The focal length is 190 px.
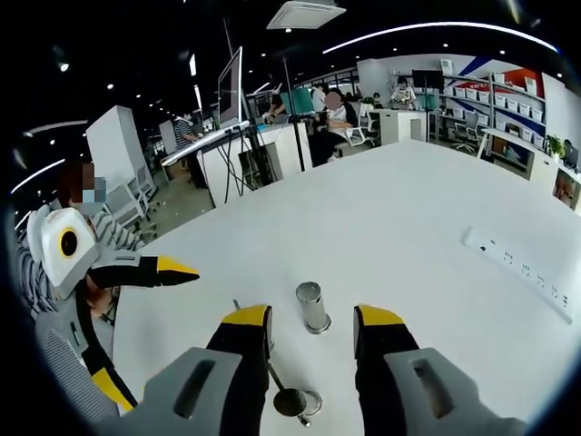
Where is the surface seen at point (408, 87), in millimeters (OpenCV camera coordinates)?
(2362, -2978, 2986)

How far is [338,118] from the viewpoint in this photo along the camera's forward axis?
2177 millimetres

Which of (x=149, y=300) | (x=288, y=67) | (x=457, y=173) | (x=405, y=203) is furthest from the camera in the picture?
(x=288, y=67)

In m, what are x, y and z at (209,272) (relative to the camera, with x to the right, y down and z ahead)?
(-0.142, 0.077, 0.262)

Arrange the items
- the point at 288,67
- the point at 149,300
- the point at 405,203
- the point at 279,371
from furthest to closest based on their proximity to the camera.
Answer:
1. the point at 288,67
2. the point at 405,203
3. the point at 149,300
4. the point at 279,371

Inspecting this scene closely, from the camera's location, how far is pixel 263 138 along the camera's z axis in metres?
1.805

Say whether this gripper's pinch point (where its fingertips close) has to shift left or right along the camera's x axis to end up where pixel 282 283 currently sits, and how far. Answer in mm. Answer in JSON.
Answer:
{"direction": "left", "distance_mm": 28}

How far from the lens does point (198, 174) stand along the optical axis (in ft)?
10.302

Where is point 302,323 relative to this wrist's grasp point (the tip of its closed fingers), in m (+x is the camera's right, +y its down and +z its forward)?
(-0.003, 0.043, 0.054)

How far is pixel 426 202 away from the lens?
1.047 feet

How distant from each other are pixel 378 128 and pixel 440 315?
142.07 inches

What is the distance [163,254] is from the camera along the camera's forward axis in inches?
12.60

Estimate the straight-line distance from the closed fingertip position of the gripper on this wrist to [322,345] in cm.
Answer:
6.5

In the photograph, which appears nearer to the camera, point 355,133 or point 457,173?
point 457,173

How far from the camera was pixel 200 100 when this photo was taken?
3530 millimetres

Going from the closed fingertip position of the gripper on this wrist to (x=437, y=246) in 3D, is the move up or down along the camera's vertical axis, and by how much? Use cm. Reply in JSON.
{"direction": "up", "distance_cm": 2.7}

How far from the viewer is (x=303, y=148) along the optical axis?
1.999m

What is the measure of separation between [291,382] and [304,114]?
1.749 meters

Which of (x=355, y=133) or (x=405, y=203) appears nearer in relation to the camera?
(x=405, y=203)

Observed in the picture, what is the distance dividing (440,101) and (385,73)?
1.697 m

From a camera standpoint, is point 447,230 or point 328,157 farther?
point 328,157

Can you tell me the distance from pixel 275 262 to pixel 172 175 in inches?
203.22

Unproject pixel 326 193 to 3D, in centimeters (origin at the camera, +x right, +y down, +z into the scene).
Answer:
(5.3, -6.3, 41.3)

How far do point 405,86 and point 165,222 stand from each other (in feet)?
17.471

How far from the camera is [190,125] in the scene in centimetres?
328.3

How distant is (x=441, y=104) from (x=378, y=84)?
1856 mm

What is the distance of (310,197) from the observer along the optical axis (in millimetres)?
407
